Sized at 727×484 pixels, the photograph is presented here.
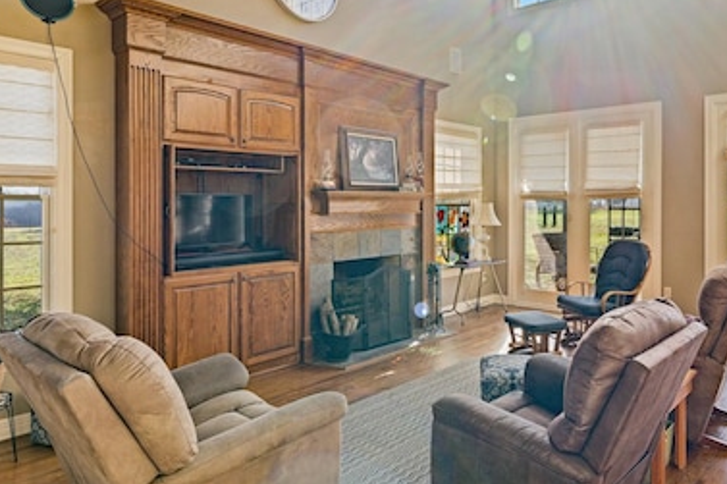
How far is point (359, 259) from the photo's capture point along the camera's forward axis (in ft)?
17.2

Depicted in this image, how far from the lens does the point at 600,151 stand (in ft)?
19.6

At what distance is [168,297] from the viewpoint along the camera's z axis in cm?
404

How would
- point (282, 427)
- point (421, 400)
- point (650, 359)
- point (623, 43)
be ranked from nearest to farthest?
point (650, 359), point (282, 427), point (421, 400), point (623, 43)

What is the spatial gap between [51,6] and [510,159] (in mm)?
5033

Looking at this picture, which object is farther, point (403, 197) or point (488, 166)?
point (488, 166)

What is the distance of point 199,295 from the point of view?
4.19 metres

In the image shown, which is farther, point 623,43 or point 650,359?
point 623,43

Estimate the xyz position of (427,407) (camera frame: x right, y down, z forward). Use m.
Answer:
(0.46, 1.12, 3.65)

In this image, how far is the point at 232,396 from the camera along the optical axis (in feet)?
9.16

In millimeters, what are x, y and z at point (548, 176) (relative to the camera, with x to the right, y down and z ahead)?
(2398, -846, 6525)

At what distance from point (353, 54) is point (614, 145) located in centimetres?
317

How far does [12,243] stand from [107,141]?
0.83 m

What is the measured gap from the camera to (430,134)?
5.69 m

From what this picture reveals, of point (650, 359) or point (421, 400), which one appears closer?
point (650, 359)

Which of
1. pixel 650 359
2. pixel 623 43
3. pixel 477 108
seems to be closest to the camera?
pixel 650 359

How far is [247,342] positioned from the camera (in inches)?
175

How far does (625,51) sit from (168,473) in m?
6.04

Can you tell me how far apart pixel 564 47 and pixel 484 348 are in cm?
391

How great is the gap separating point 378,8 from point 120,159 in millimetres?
3021

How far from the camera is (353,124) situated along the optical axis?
16.8ft

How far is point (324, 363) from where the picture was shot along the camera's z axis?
15.6ft

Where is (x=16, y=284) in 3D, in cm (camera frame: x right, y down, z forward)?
(-210, 25, 377)
